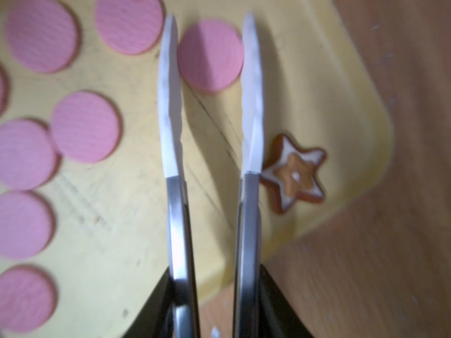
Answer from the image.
Query: Required end-effector translation to the star-shaped iced biscuit?
Result: 4.8 centimeters to the right, 2.9 centimeters up and 4.1 centimeters forward in the hand's frame.
Query: If the end effector travels 1.6 centimeters straight along where it's pointed, does it stop short of the yellow tray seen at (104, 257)? Yes or no?
Result: Yes.
Query: right of the claw: the yellow tray? Yes or no?
Result: No.
